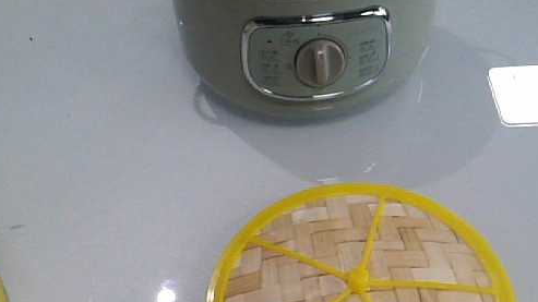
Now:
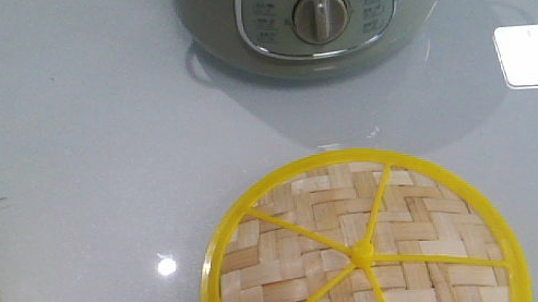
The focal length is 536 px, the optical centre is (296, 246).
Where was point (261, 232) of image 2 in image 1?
[263, 259]
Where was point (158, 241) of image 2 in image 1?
[166, 267]
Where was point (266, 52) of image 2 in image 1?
[270, 94]
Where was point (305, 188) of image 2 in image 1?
[304, 218]
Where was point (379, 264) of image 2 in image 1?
[373, 289]
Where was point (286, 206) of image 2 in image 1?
[287, 235]
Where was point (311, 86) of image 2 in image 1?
[311, 124]
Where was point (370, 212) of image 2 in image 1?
[365, 240]
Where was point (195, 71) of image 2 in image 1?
[203, 109]
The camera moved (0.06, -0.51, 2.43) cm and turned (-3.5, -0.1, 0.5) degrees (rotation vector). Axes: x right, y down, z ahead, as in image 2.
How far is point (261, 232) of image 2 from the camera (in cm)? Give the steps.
Match in image 1: (263, 259)
Lens distortion: small
With the camera's turn undone = (263, 259) rotated by (3.5, 0.1, -0.5) degrees = (264, 227)
Disparity in y = 227 - 232 = -5 px, too small to triangulate
Depth by eye ≈ 38.2 cm
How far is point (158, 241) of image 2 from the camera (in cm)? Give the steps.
Match in image 1: (166, 267)
Lens distortion: small
With the camera's turn undone = (166, 267) rotated by (3.5, 0.1, -0.5) degrees = (167, 235)
Disparity in x = 167 - 158 = 9 px, too small to triangulate
Depth by eye ≈ 41.3 cm
